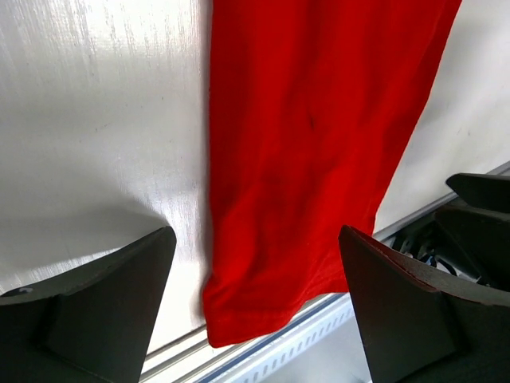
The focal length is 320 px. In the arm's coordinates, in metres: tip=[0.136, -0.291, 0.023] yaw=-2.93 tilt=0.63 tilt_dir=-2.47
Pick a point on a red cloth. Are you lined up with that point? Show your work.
Red cloth: pixel (321, 83)
Where the gripper would land if lowered vertically: (232, 213)
Error right in the picture ≈ 0.047 m
Error up in the picture ≈ 0.058 m
Picture right, in the arm's axes = (cos(yaw), sin(yaw)) = (cos(-2.93), sin(-2.93)) = (-0.978, -0.210)
Picture up, in the arm's axes = (-sin(yaw), cos(yaw)) = (0.210, -0.978)
Move = error right · picture right + error up · picture up = 0.047 · (-0.978, -0.210) + 0.058 · (0.210, -0.978) = (-0.034, -0.067) m
Goal = tip + move = (0.136, -0.291) + (-0.034, -0.067) = (0.102, -0.358) m
Distance to move = √((-0.034)² + (-0.067)²) = 0.075 m
Lined up (within 0.02 m)? 0.075 ≥ 0.02, so no
